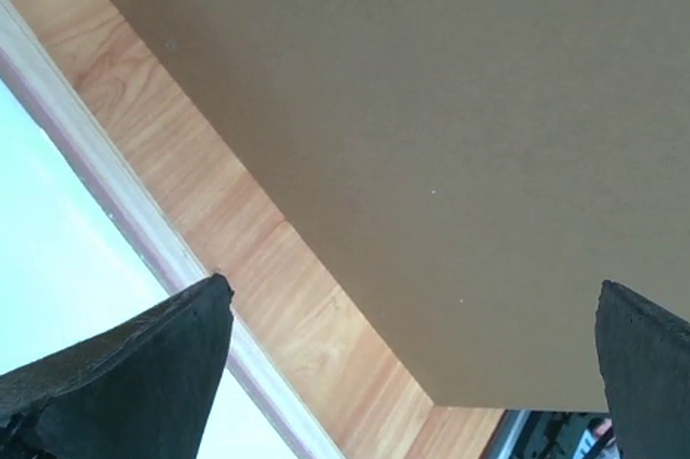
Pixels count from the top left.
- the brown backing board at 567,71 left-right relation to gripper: Right.
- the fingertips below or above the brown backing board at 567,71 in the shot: Below.
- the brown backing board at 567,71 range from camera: 23 centimetres.
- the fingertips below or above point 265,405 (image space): Above.
